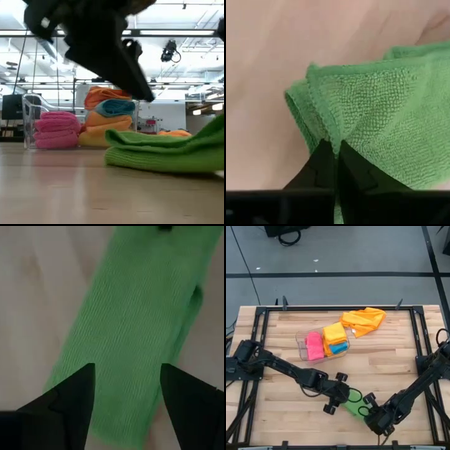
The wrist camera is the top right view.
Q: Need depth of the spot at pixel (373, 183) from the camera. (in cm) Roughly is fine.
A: 6 cm
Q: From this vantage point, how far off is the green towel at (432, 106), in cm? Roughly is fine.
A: 16 cm
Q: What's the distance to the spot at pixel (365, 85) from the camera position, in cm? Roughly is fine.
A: 13 cm
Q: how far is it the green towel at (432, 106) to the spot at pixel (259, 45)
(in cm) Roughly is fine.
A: 13 cm
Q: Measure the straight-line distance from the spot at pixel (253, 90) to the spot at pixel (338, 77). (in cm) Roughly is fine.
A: 6 cm
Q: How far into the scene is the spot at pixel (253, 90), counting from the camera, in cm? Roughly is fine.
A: 14 cm
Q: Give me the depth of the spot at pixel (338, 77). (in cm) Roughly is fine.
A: 13 cm
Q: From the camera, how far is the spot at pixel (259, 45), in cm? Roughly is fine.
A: 14 cm
